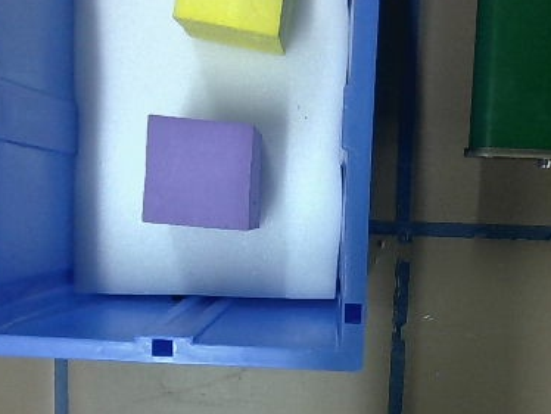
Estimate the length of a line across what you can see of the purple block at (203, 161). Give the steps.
Actual size ≈ 5.9 cm
Endpoints: (200, 228), (206, 120)
Size in the image = √((206 - 200)² + (228 - 120)²) = 108 px
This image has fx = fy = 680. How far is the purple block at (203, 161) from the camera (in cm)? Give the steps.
Distance = focal length · actual size / size in the image = 680 · 5.9 / 108 = 37.1 cm
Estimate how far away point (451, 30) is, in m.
0.446
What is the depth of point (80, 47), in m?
0.431
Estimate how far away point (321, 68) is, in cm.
42.8
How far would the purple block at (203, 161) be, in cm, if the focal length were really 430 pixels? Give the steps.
Distance = focal length · actual size / size in the image = 430 · 5.9 / 108 = 23.5 cm
